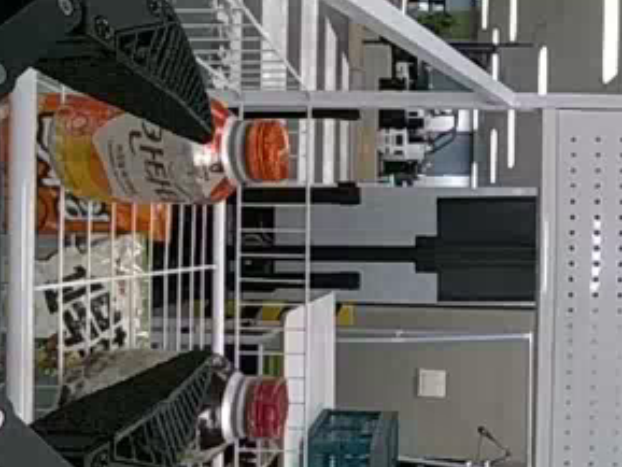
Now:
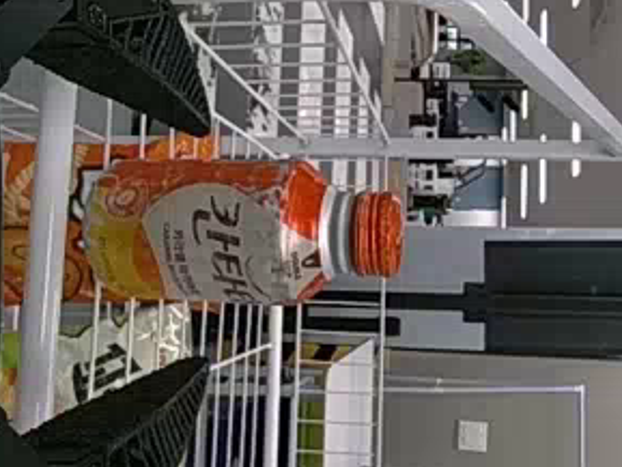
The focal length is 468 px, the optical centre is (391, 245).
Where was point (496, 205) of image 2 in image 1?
[467, 170]
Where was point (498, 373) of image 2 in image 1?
[453, 324]
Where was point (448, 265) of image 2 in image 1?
[403, 220]
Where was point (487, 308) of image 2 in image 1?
[438, 259]
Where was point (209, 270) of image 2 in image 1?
[143, 173]
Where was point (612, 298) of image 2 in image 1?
hidden
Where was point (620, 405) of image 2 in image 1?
hidden
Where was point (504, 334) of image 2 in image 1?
[454, 284]
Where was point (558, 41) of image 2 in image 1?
[527, 4]
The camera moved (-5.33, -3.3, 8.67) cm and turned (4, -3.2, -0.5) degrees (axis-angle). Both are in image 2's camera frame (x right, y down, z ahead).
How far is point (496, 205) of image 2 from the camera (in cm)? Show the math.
In image 1: (467, 170)
Lens distortion: small
Without the rotation = (467, 170) rotated by (-4, 3.2, 0.5) degrees = (494, 203)
Shift in x = 494 - 496 = -2 px, too small to triangulate
Depth by eye ≈ 764.1 cm
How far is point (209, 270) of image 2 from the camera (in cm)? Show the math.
In image 1: (143, 173)
Lens distortion: small
Without the rotation = (143, 173) rotated by (-4, 3.2, 0.5) degrees = (178, 206)
Shift in y = 206 - 270 = -64 px
Pixels from centre = 206 - 245 = -39 px
Depth = (focal length × move down - pixels from centre × move ahead) / shift = (468 × (-3.3) - (-39) × 8.67) / (-64) = (-1544.4 - (-338.13)) / (-64) = -1206.27 / (-64) = 18.8 cm
